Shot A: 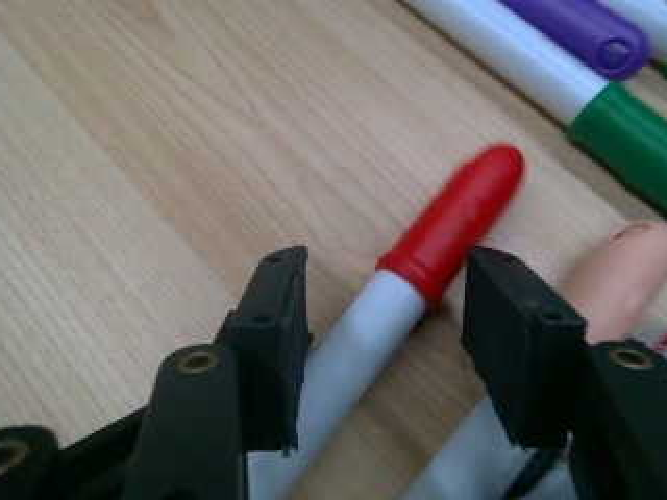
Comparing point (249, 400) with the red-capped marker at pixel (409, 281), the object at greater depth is the red-capped marker at pixel (409, 281).
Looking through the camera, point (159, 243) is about 4.7 inches away.
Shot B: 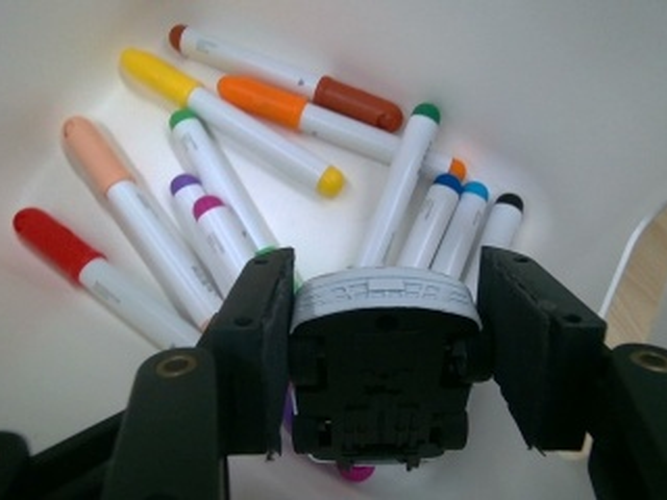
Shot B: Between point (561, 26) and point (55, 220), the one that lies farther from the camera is point (55, 220).
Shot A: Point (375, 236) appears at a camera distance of 4.7 inches.
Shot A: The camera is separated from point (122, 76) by 5.5 inches.
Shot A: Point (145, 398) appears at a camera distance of 4.2 inches.
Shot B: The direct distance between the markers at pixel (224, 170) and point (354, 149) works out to 2.7 inches.
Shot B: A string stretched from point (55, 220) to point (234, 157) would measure 3.5 inches.
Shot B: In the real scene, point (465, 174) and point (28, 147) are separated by 8.6 inches, point to point.
